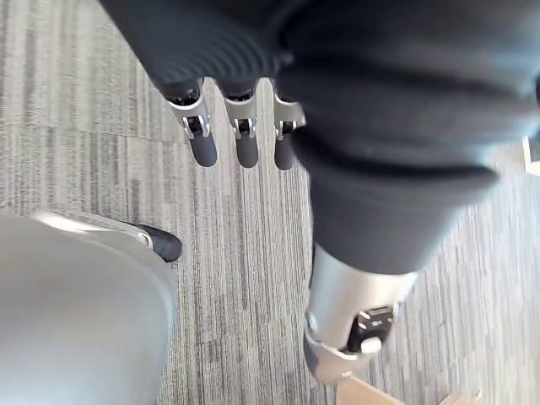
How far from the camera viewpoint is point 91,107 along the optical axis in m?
0.498

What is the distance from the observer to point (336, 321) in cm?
9.9

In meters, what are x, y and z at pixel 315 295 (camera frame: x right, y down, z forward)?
(0.015, 0.034, 0.100)

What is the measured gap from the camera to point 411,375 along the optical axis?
1.071 meters

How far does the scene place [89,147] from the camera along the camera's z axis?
1.614ft

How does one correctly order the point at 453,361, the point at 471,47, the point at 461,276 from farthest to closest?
the point at 461,276, the point at 453,361, the point at 471,47

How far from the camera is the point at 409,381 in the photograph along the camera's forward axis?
3.469ft

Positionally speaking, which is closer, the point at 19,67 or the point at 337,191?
the point at 337,191

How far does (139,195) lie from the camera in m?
0.536

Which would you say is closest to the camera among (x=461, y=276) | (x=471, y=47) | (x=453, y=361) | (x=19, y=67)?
(x=471, y=47)

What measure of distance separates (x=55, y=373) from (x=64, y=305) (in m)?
0.036

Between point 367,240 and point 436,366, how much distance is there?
1525 mm

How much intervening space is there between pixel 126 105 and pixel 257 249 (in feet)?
1.461

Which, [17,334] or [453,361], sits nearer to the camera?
[17,334]

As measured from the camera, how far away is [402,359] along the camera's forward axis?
104.5 cm

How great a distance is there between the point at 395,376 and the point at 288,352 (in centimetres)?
57.1

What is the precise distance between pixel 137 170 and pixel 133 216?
0.320 ft

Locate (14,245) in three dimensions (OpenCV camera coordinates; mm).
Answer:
(-163, 22, 157)

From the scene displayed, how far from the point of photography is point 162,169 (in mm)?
566

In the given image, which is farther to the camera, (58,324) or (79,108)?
(79,108)

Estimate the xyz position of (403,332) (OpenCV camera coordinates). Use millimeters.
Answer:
(528, 510, 1068)

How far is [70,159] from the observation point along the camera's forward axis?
47.4 centimetres

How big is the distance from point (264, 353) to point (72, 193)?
1.892 ft
